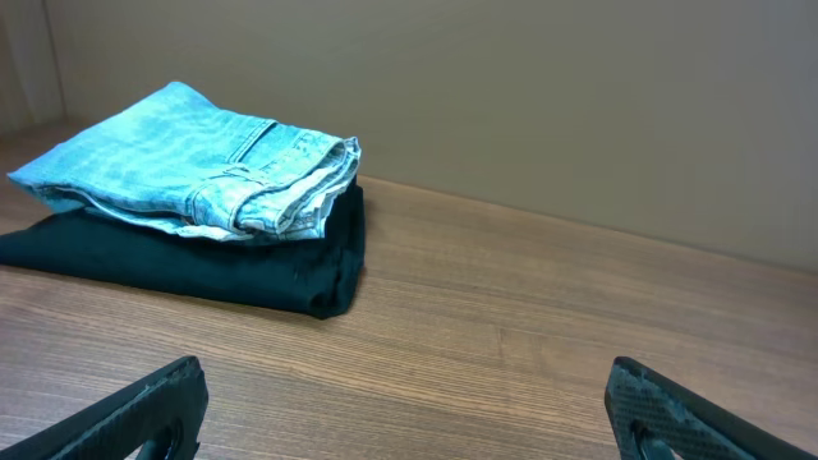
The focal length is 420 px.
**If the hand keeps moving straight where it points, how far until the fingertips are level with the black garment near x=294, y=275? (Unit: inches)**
8.6 inches

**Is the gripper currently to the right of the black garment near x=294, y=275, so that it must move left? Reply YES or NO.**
YES

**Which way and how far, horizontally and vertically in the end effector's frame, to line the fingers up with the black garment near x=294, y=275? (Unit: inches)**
left 3.7 inches and down 4.3 inches

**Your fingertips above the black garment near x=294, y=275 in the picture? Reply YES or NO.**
NO

